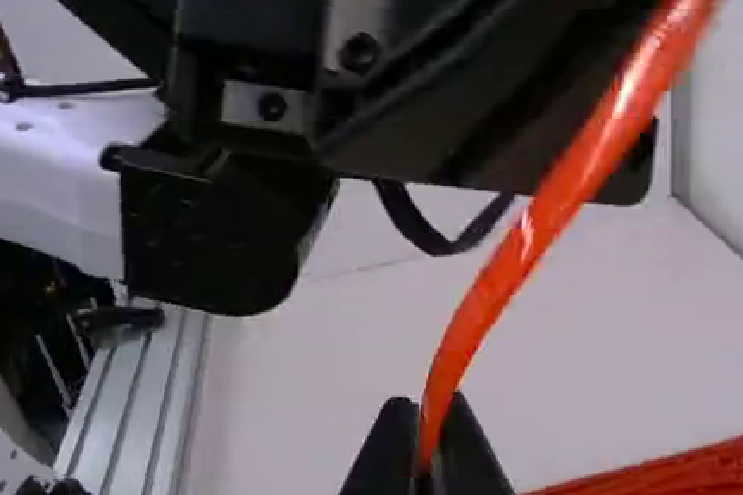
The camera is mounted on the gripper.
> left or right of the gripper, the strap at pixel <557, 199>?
right
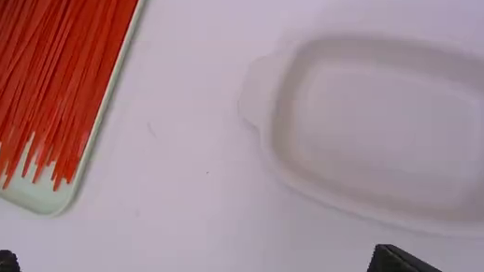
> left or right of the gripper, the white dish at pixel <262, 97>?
right
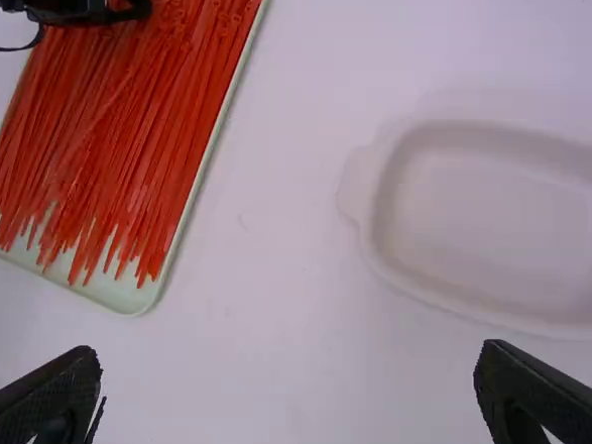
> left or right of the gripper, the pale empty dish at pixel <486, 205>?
right
